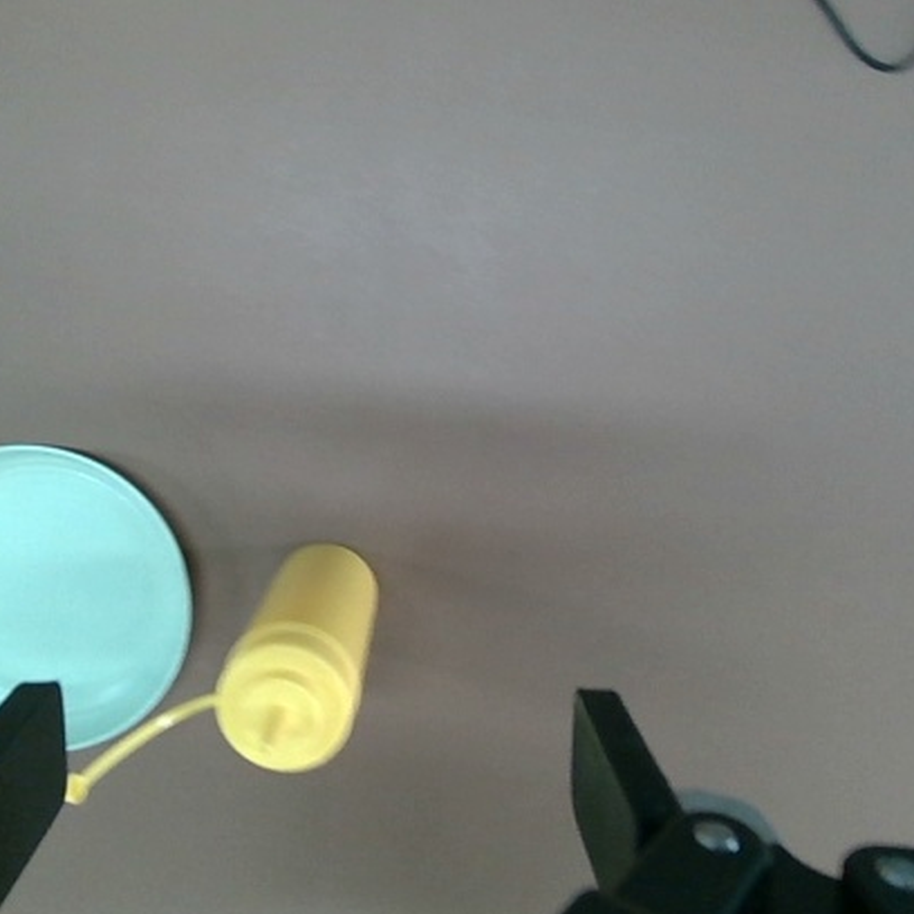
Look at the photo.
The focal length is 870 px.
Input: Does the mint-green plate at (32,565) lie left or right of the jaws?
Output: Left
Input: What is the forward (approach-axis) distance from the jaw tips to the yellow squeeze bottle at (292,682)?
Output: 20.9 centimeters
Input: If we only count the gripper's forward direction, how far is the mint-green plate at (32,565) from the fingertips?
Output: 38.4 centimeters
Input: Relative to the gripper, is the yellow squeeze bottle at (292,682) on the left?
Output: Yes
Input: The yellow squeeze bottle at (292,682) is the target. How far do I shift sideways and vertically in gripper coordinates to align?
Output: Left by 2.8 centimeters, then down by 9.1 centimeters
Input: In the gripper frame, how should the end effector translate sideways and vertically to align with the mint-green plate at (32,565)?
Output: Left by 21.1 centimeters, then down by 9.4 centimeters
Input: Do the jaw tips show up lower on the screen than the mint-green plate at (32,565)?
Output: Yes
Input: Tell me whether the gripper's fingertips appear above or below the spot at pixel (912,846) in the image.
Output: Above
